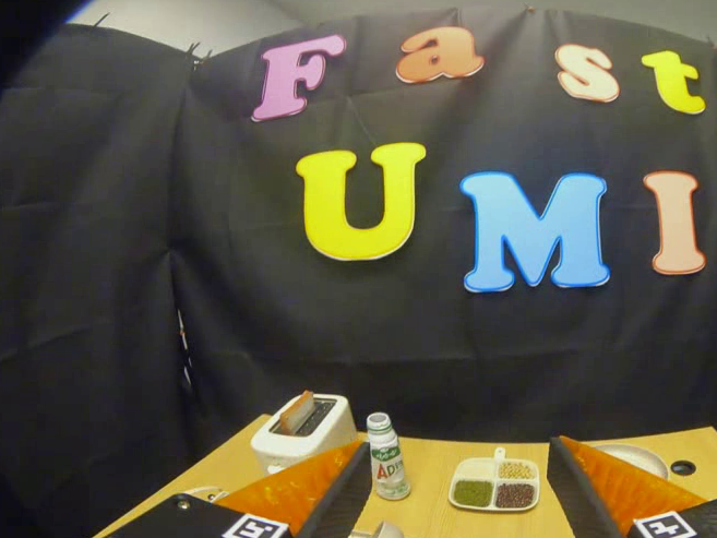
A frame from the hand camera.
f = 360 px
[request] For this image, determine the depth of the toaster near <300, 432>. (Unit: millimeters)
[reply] 508 mm
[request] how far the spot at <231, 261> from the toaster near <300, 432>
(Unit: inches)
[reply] 21.0 in
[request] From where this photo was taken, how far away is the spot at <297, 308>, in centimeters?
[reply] 83.9 cm
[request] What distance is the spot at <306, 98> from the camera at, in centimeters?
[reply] 81.1 cm
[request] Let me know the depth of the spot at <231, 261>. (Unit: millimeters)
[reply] 877 mm
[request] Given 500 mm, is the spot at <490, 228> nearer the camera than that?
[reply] no
